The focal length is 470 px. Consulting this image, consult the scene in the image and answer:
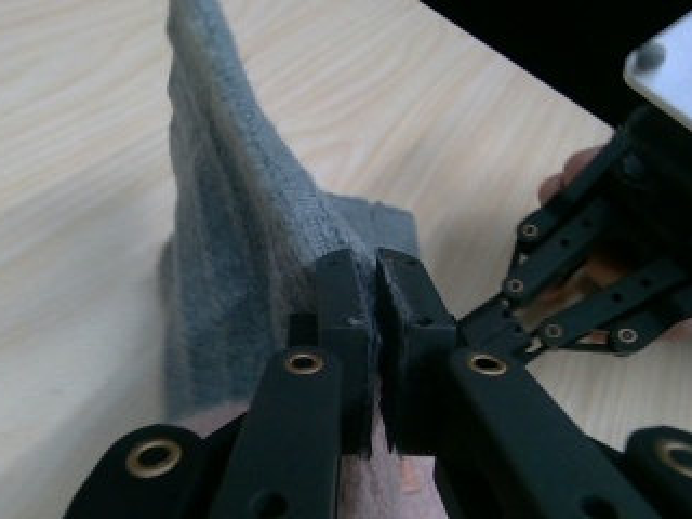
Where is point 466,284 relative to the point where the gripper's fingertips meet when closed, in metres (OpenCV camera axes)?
(0.055, 0.006, 0.125)

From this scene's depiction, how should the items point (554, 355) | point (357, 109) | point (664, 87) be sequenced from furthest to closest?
point (357, 109), point (554, 355), point (664, 87)

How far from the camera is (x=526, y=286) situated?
17.6cm

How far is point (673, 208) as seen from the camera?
0.536 feet

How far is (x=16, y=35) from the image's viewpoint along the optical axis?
0.225m

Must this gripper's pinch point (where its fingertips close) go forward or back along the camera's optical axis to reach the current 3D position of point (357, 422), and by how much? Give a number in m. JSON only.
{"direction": "back", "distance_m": 0.033}

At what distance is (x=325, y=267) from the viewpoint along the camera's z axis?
4.00 inches

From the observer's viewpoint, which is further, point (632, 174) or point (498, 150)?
point (498, 150)

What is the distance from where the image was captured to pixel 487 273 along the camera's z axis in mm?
248

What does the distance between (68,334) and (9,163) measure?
83mm

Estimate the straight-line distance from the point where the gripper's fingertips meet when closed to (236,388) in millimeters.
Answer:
66

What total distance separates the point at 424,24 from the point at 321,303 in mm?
378

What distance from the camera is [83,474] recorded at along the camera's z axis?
0.136 metres

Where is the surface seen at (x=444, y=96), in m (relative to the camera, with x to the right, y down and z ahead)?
(0.070, -0.117, 0.339)

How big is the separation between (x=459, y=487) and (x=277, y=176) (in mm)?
87

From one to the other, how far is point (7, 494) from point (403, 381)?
0.124m

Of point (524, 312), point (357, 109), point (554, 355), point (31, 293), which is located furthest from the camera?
point (357, 109)

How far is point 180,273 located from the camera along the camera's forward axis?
0.168 m

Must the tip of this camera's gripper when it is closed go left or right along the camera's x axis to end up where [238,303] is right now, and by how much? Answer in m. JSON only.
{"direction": "left", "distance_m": 0.039}

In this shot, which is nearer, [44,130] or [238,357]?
[238,357]

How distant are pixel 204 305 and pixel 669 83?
153 millimetres

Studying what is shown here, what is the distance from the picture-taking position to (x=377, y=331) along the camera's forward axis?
96 millimetres

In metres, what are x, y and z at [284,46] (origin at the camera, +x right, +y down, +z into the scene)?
(-0.041, -0.140, 0.304)

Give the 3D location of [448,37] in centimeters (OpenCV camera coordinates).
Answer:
(8.6, -18.7, 39.7)

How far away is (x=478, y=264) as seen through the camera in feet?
0.820

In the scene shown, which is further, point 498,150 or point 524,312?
point 498,150
